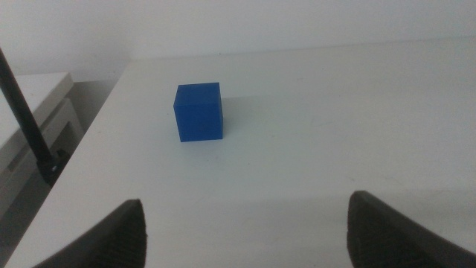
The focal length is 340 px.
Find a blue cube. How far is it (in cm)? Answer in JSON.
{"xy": [199, 112], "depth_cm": 37.2}
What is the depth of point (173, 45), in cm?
59.7
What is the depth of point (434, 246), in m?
0.079
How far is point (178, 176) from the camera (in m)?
0.347
